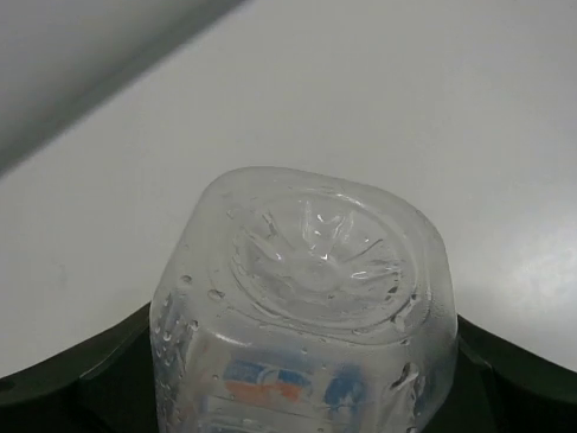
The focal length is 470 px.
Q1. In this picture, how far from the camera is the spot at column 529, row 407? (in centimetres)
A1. Its depth is about 6.4 centimeters.

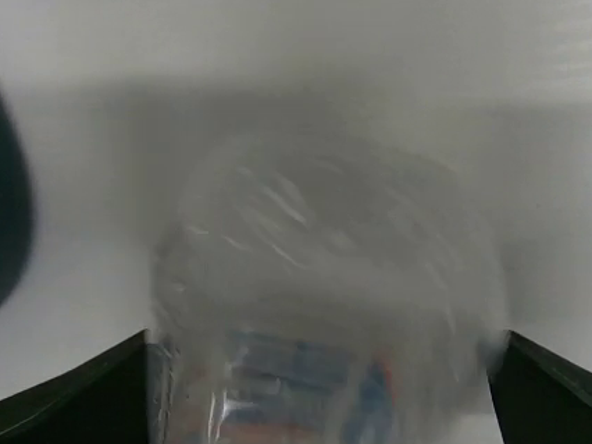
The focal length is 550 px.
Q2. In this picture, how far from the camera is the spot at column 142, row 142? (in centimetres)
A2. Its depth is about 14.2 centimeters.

